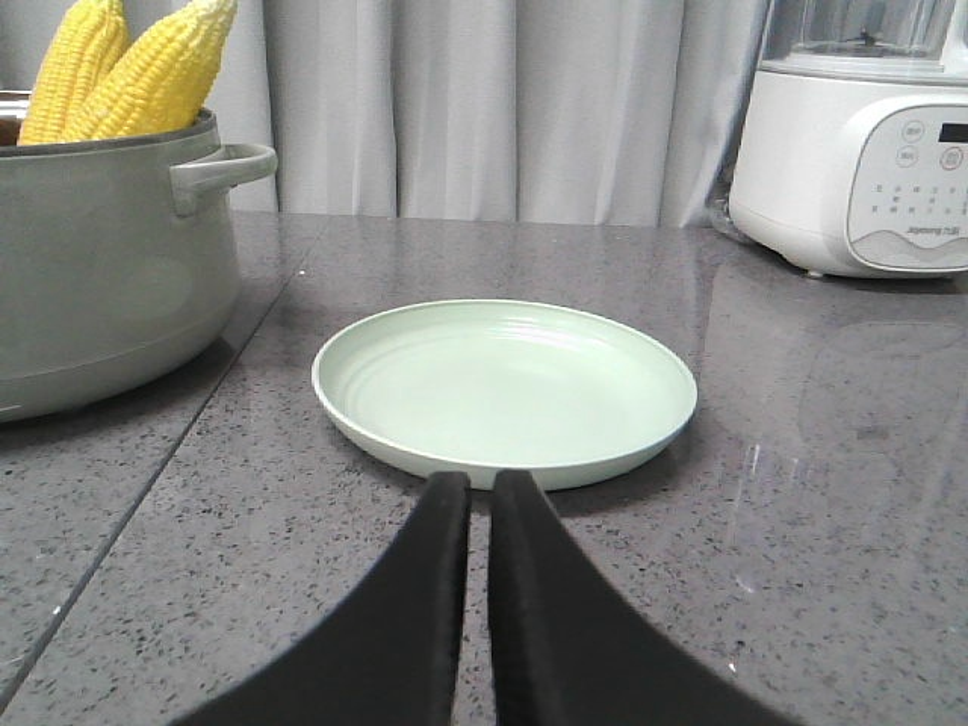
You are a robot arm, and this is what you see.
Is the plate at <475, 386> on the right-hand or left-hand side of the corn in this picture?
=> Right
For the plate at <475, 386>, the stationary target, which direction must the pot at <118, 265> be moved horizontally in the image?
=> Right
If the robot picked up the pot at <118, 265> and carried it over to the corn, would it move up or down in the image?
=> Up
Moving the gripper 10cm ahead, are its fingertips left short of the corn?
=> Yes
